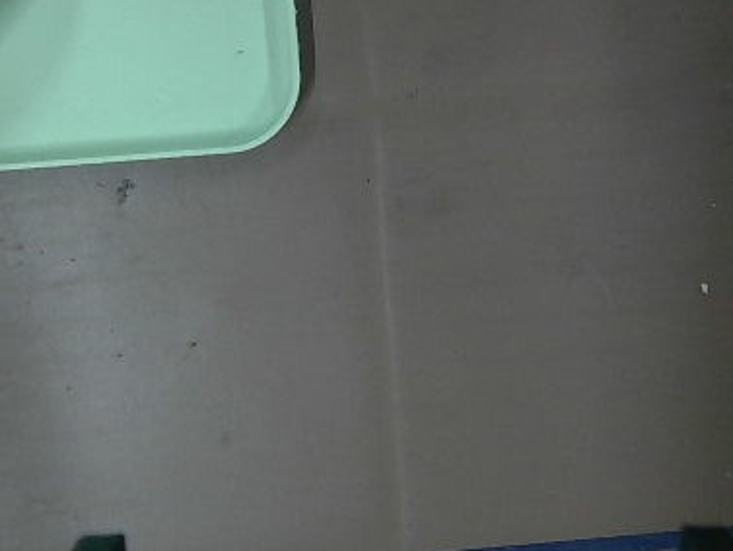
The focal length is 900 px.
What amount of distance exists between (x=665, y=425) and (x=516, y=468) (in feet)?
0.261

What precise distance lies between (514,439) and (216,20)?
0.836ft

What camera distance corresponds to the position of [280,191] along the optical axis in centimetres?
43.0

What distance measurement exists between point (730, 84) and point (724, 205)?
5.8 cm

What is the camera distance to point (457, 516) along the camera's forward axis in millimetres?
480

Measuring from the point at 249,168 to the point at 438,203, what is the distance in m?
0.092

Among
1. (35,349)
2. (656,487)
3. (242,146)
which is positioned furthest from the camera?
(656,487)

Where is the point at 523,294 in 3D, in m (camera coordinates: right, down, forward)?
(0.078, 0.009, 0.451)

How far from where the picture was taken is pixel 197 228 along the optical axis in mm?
432

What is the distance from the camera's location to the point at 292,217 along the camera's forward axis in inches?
17.05

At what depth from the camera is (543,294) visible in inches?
17.77

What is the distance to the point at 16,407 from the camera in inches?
17.69

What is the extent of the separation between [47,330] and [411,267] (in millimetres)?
181

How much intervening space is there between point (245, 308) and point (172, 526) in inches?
4.89

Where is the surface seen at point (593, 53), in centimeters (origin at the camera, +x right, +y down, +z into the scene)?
(10.6, -10.4, 42.2)

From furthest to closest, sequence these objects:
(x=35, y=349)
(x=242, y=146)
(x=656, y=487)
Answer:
(x=656, y=487) > (x=35, y=349) > (x=242, y=146)

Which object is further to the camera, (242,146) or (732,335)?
(732,335)

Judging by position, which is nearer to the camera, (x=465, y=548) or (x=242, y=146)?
(x=242, y=146)

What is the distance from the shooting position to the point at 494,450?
0.472 meters

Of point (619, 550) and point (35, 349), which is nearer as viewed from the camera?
point (35, 349)

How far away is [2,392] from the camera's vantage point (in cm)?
44.7

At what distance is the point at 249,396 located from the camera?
456mm

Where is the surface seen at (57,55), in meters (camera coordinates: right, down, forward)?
(-0.142, -0.101, 0.406)
